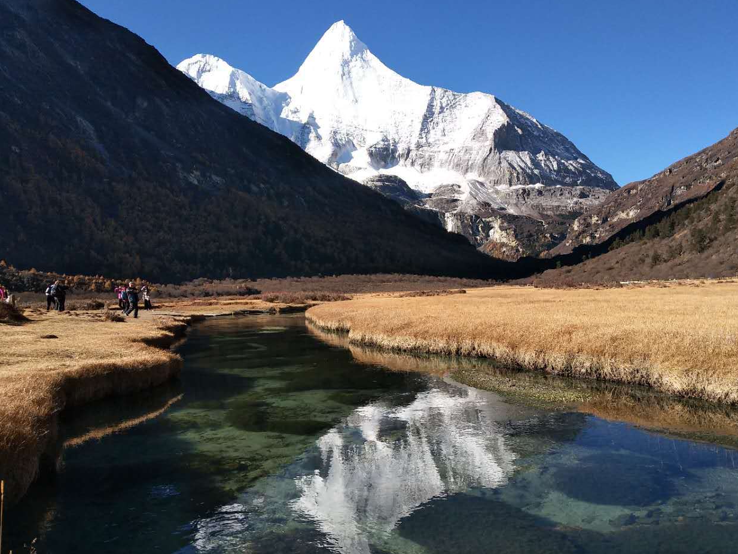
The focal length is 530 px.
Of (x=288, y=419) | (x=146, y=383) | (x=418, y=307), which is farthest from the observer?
(x=418, y=307)

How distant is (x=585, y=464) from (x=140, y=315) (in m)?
57.6

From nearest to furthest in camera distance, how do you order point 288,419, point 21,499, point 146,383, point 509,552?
1. point 509,552
2. point 21,499
3. point 288,419
4. point 146,383

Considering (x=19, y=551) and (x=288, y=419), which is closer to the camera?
(x=19, y=551)

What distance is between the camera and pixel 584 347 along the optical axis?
27.8m

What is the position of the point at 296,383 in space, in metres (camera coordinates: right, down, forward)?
(-3.96, 5.91, 29.36)

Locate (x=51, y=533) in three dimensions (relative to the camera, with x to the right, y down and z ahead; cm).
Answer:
(-694, 562, 1169)

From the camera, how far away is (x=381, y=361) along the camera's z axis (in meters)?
35.8

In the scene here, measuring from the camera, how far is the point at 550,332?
31987 millimetres

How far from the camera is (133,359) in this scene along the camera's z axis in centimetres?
2708

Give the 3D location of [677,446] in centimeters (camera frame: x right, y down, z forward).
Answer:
(979, 538, 1657)

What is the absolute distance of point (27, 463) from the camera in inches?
546

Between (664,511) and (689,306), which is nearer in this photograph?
(664,511)

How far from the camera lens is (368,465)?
16.2 metres

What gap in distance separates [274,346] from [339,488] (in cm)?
3118

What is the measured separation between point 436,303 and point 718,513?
189 feet

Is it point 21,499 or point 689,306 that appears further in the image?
point 689,306

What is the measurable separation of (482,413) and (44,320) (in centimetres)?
3706

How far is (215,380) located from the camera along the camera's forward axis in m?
30.1

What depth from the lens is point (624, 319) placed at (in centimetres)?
3486

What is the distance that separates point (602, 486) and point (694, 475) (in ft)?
8.92

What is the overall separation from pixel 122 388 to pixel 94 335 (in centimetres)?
1156

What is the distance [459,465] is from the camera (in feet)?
52.0
